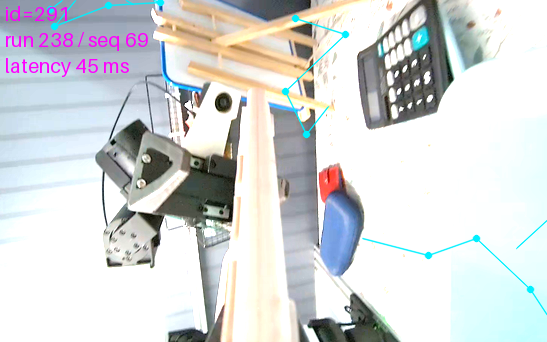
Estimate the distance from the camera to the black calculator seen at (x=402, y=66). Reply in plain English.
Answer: The black calculator seen at (x=402, y=66) lies at roughly 33.1 cm from the camera.
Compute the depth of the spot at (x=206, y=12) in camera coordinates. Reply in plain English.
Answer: The range from the camera to the spot at (x=206, y=12) is 46.5 cm.
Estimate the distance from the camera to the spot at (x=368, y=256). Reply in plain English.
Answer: The scene depth at the spot at (x=368, y=256) is 53.9 cm.
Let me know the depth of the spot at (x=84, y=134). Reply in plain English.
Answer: Measured from the camera, the spot at (x=84, y=134) is 57.9 cm away.
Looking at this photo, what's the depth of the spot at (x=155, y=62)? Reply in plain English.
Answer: In this image, the depth of the spot at (x=155, y=62) is roughly 59.7 cm.
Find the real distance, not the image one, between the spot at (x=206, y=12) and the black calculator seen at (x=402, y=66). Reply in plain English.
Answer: Going straight from the spot at (x=206, y=12) to the black calculator seen at (x=402, y=66) covers 35.3 cm.
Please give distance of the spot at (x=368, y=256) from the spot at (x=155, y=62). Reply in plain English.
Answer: Between the spot at (x=368, y=256) and the spot at (x=155, y=62), the distance is 63.7 cm.
